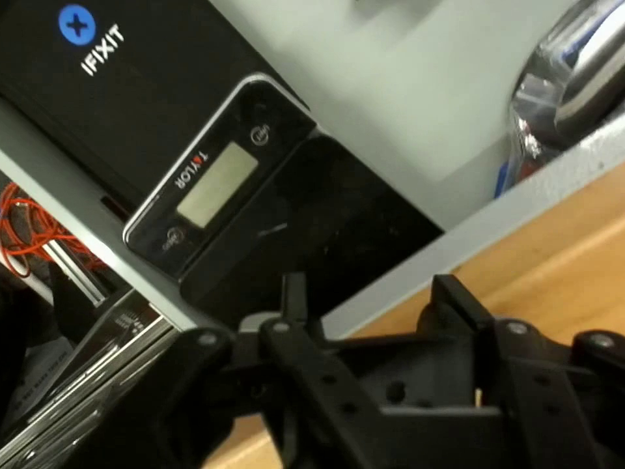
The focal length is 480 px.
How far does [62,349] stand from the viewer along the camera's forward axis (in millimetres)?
1389

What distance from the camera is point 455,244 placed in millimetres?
249

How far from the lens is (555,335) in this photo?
0.199 m

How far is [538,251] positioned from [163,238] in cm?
22.3

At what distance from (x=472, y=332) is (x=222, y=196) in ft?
0.673

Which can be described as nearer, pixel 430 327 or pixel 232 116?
pixel 430 327

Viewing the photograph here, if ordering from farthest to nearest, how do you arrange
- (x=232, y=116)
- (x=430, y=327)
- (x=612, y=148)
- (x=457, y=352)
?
(x=232, y=116), (x=612, y=148), (x=430, y=327), (x=457, y=352)

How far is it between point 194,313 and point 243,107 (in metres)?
0.148

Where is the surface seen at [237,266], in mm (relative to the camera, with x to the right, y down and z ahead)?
(-52, 22, 327)

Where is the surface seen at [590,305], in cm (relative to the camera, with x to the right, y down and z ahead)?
(10.7, 2.7, 19.2)

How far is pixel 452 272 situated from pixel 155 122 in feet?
0.659

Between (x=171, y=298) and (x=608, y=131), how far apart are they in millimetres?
270

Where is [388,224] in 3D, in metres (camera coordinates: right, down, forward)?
(0.050, -0.007, 0.319)

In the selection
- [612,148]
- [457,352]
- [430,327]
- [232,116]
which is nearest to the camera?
[457,352]

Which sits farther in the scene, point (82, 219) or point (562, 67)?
point (82, 219)

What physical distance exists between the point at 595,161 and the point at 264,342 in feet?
0.597

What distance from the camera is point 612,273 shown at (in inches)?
7.31

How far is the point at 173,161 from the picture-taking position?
308mm

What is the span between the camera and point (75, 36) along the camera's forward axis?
27.8cm

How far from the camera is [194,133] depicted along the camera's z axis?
0.986ft

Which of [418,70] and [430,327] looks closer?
[430,327]

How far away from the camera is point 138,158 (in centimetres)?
30.9

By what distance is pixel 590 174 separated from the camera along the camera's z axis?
21.7cm
